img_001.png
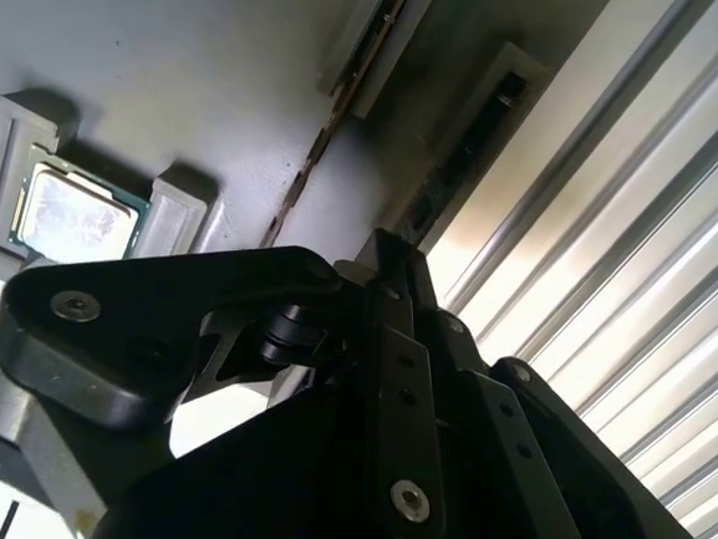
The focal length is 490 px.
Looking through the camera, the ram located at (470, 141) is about 14.6 centimetres away.
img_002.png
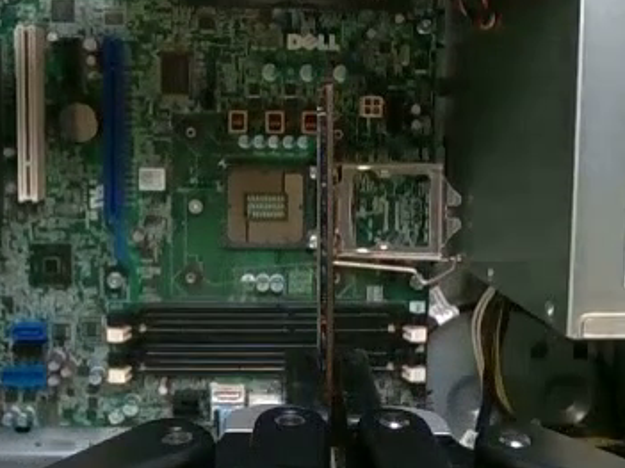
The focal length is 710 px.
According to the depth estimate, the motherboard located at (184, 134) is 35.3 centimetres from the camera.
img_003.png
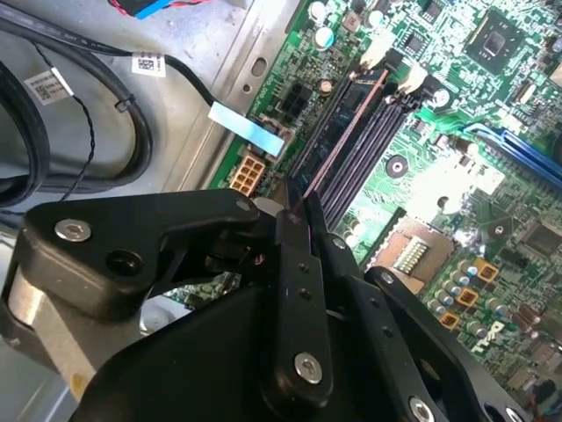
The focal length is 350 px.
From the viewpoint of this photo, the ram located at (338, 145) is 16.4 centimetres away.
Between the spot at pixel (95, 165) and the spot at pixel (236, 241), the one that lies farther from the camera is the spot at pixel (95, 165).
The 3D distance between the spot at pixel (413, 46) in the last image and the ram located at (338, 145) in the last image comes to 5.7 centimetres.
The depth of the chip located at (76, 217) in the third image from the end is 15.7 centimetres.
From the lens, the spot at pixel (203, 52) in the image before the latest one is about 34.8 centimetres away.
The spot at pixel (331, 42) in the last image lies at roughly 14.9 centimetres from the camera.
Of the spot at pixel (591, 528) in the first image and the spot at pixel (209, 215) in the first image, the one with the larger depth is the spot at pixel (209, 215) in the first image.
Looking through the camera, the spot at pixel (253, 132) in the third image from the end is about 15.3 centimetres away.
